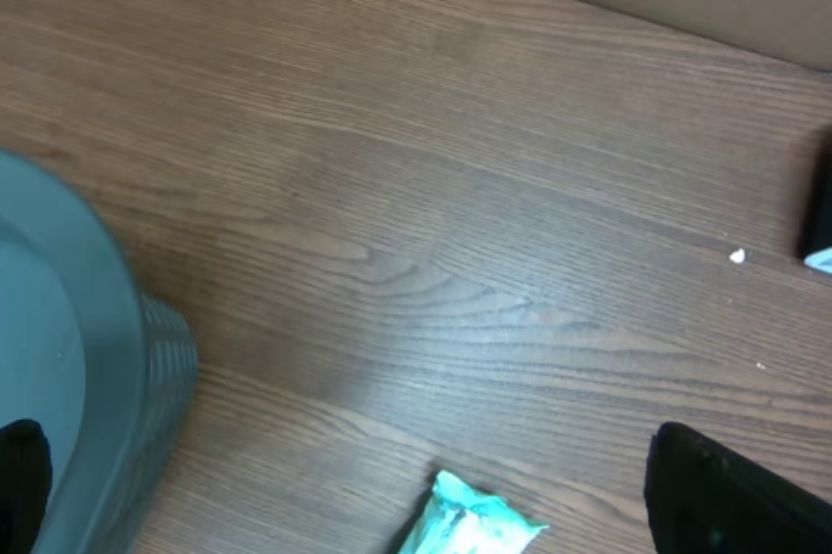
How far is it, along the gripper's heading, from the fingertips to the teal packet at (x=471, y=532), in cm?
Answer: 19.2
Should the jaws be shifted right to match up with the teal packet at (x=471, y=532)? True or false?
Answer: True
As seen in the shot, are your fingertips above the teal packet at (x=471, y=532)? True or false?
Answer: True
